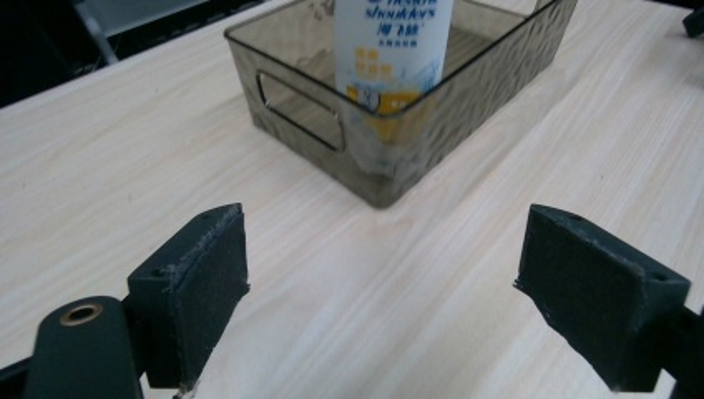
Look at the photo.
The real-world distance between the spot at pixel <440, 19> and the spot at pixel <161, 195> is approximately 21.5 centimeters.
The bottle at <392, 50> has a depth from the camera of 18.3 centimeters.
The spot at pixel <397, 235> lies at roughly 22.8 centimeters from the camera.
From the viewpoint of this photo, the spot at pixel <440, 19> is 17.9 centimeters away.
